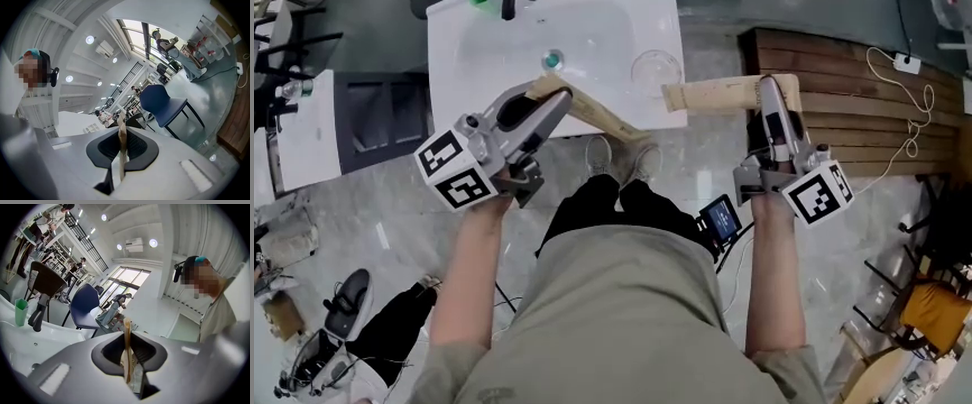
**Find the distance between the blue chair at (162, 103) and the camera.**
0.78 m

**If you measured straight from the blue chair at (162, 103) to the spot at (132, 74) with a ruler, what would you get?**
6.13 m

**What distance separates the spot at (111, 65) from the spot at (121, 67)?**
1.22 m

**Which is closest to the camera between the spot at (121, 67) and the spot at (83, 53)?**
the spot at (83, 53)

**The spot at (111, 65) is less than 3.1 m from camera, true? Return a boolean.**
false

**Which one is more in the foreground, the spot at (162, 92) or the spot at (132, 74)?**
the spot at (162, 92)

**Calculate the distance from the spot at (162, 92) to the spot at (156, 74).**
5.73 m

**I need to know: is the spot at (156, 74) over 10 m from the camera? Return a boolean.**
false

